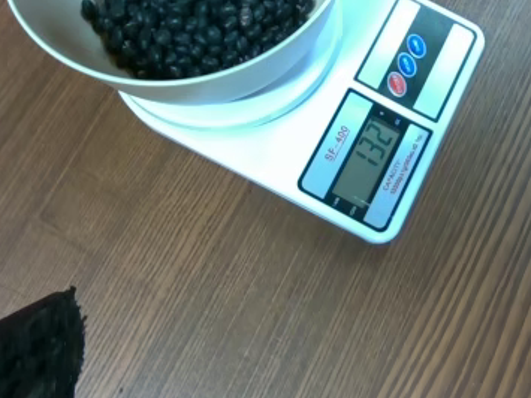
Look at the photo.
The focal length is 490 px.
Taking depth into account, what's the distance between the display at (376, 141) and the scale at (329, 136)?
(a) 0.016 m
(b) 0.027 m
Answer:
b
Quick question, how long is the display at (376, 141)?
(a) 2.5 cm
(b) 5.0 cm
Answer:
b
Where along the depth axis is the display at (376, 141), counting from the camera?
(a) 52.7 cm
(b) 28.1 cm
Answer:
b
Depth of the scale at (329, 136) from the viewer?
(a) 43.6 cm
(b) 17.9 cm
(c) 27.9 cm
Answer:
c
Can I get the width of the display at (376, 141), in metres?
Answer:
0.020 m
